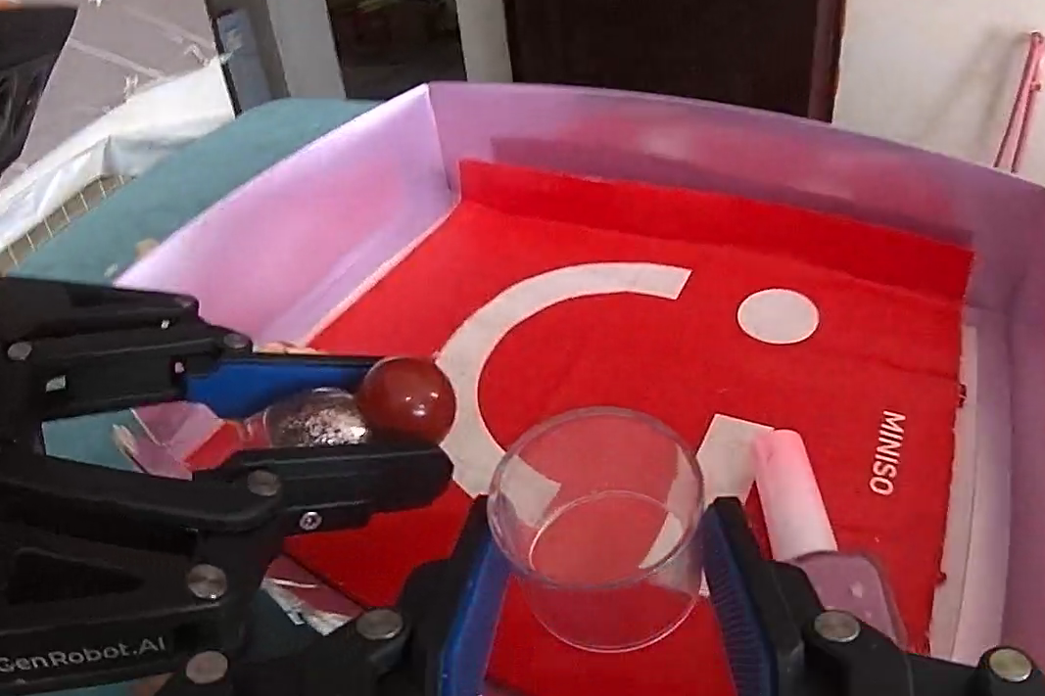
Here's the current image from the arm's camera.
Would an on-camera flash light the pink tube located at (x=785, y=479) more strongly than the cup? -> No.
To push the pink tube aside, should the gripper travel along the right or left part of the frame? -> Right.
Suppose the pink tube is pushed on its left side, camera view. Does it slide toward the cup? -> No.
